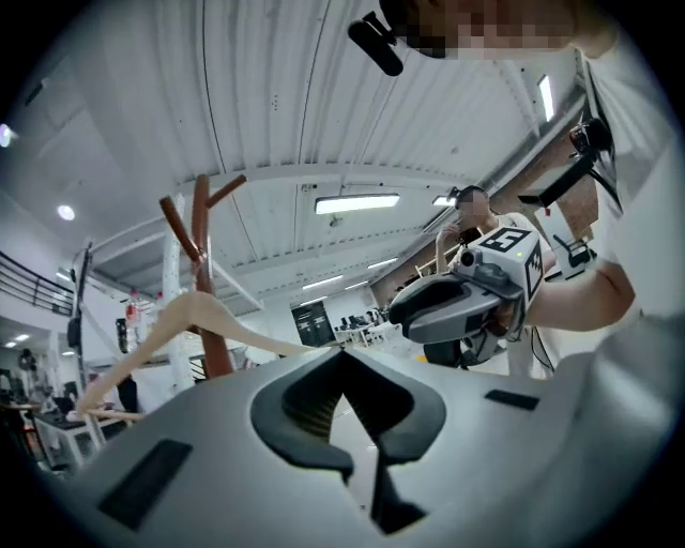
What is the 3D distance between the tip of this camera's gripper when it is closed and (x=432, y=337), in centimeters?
7.2

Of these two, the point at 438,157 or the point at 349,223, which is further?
the point at 349,223

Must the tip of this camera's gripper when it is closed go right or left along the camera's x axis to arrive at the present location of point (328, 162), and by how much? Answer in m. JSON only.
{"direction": "left", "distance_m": 0.169}

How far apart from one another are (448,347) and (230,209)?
2.667 metres

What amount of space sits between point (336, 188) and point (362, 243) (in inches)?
80.20

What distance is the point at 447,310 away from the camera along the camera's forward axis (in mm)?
124

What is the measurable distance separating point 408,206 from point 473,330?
3.665 m

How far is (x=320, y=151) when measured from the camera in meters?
1.438

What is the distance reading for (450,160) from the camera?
2132 mm

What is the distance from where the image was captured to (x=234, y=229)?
1976 millimetres

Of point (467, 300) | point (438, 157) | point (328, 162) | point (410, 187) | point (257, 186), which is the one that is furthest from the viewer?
point (410, 187)

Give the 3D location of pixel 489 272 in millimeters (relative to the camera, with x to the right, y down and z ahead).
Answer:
(160, 0, 139)

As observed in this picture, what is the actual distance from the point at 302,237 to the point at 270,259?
34.35 inches

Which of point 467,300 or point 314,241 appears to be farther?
point 314,241

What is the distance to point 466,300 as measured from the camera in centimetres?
13.0

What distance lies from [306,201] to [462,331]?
2.285 m

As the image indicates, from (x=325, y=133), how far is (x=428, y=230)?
14.071 ft

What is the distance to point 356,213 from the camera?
2835mm

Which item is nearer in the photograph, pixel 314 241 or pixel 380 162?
pixel 380 162

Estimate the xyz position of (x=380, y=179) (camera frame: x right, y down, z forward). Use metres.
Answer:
(0.509, -1.247, 1.951)

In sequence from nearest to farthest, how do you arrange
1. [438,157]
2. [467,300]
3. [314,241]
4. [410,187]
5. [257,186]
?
[467,300] < [257,186] < [438,157] < [410,187] < [314,241]

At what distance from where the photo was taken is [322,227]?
285.3 cm

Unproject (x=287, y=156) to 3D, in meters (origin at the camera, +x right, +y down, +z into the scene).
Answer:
(-0.542, -1.144, 1.348)

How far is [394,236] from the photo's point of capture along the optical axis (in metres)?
4.316

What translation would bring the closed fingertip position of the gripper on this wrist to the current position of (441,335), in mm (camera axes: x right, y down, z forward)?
(78, 1, 12)

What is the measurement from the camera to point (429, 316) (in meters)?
0.125
